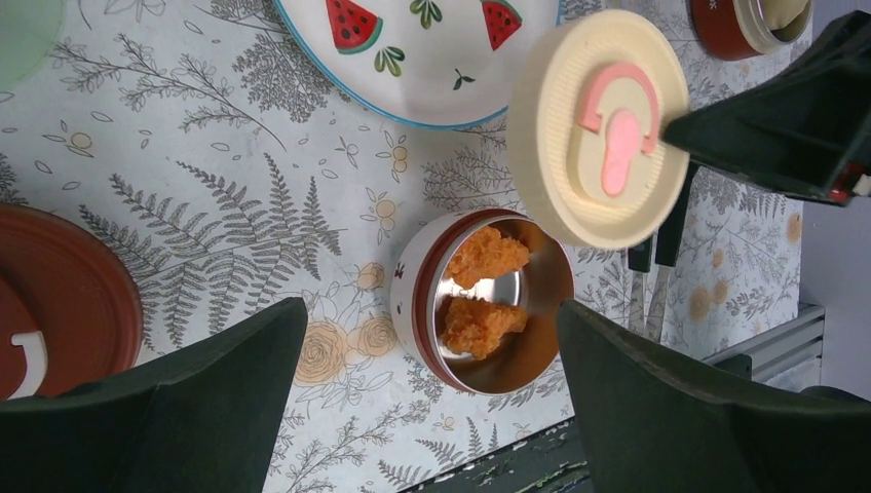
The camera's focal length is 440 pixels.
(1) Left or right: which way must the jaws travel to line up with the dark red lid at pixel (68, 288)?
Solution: Measured against the claw, the dark red lid at pixel (68, 288) lies left.
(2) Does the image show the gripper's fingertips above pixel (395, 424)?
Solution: Yes.
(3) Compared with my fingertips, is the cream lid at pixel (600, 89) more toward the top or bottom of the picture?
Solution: The cream lid at pixel (600, 89) is closer to the top edge than the fingertips.
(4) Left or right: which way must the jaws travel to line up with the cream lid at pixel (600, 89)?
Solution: Measured against the claw, the cream lid at pixel (600, 89) lies right.
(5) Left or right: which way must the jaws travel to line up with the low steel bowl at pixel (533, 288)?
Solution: Measured against the claw, the low steel bowl at pixel (533, 288) lies right.
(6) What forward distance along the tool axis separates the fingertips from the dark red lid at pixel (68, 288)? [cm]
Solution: The forward offset of the dark red lid at pixel (68, 288) from the gripper's fingertips along the gripper's axis is 3.0cm.
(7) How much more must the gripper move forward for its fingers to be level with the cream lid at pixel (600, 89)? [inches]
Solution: Looking down the gripper's axis, the fingertips are behind the cream lid at pixel (600, 89) by 4.3in.
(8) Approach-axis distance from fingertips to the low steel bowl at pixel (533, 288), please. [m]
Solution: Only counting the approach direction, the low steel bowl at pixel (533, 288) is forward of the fingertip plane by 0.103m.
